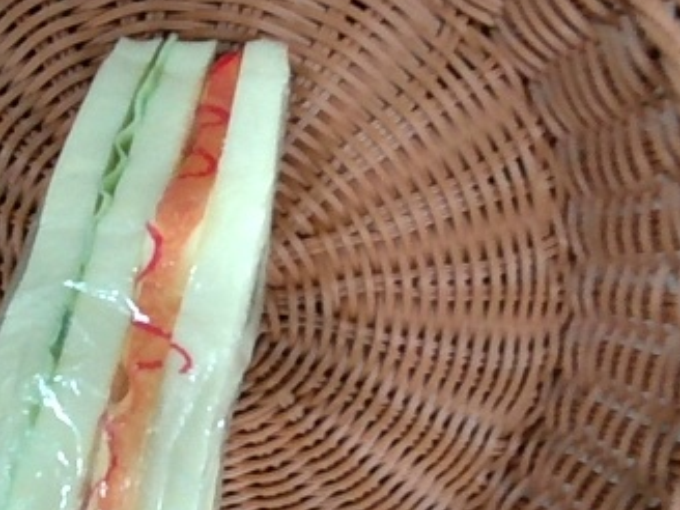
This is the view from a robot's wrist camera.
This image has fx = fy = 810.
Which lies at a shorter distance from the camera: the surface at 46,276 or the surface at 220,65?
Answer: The surface at 46,276
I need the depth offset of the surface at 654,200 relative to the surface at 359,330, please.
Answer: Roughly -33 mm
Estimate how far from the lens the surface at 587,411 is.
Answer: Roughly 235 mm
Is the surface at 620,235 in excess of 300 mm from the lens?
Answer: No
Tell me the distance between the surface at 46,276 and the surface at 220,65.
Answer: Roughly 70 mm
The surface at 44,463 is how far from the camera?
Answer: Roughly 147 mm
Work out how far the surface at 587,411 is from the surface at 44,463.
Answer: Roughly 154 mm
